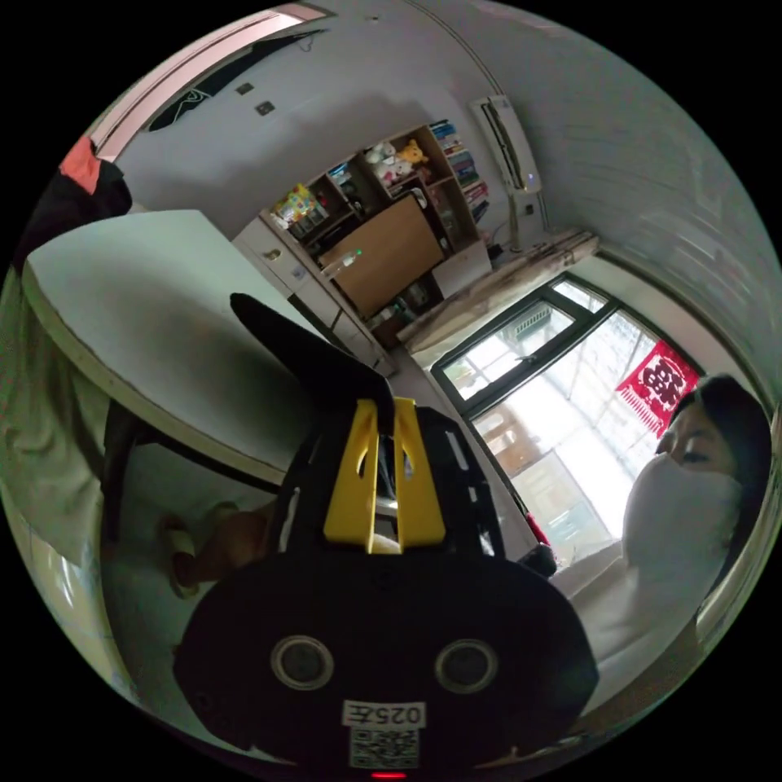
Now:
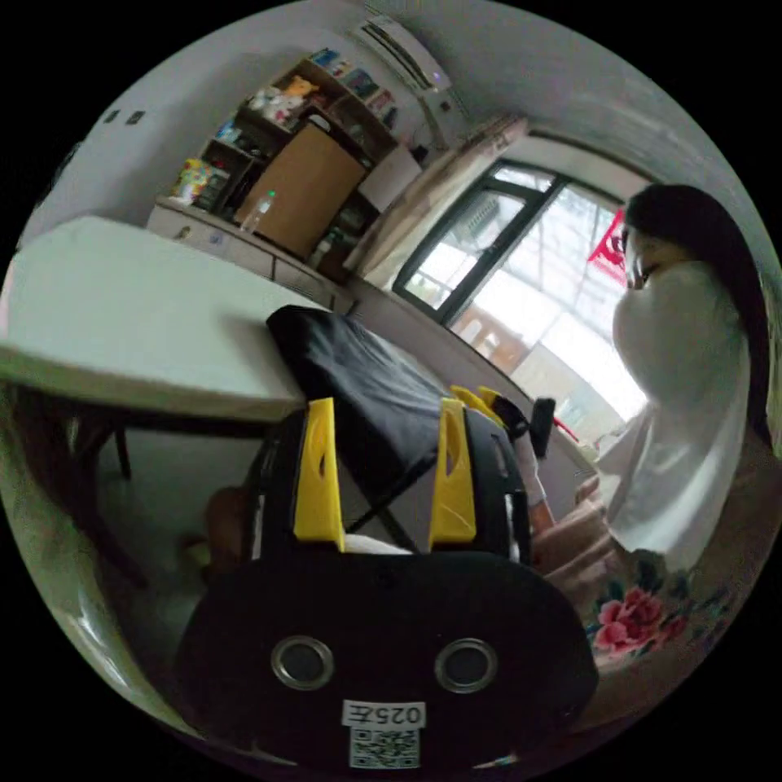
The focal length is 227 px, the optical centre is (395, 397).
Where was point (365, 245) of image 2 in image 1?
[421, 324]
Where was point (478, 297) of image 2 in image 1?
[510, 398]
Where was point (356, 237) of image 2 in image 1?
[416, 314]
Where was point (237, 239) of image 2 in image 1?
[315, 281]
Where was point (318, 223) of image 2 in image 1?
[388, 291]
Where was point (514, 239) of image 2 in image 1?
[558, 353]
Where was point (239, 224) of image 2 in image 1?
[321, 267]
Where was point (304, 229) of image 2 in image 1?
[374, 292]
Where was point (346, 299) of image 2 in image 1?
[389, 365]
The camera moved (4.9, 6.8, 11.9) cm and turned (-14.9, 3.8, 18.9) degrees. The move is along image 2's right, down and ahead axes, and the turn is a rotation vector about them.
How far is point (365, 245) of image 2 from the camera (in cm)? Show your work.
In image 1: (421, 324)
Lens distortion: too large to triangulate
Depth by eye ≈ 141.2 cm
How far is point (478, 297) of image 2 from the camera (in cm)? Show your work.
In image 1: (510, 398)
Lens distortion: too large to triangulate
Depth by eye ≈ 152.1 cm
